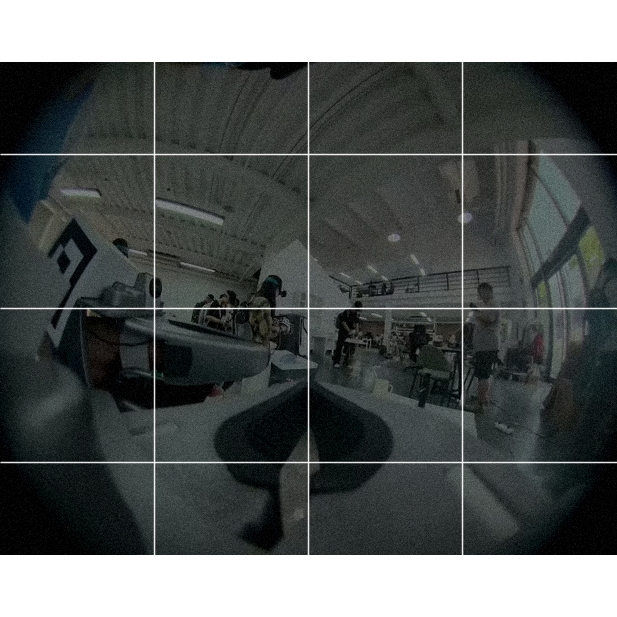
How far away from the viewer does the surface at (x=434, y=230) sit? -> About 483 centimetres.
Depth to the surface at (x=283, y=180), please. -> About 152 centimetres.
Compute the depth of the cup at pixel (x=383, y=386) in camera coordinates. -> About 81 centimetres.
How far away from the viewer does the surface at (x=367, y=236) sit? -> About 711 centimetres.
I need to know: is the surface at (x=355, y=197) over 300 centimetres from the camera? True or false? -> False.
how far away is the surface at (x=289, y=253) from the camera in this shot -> About 415 centimetres.
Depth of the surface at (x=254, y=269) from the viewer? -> About 420 centimetres.
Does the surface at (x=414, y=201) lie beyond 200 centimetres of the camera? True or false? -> True.
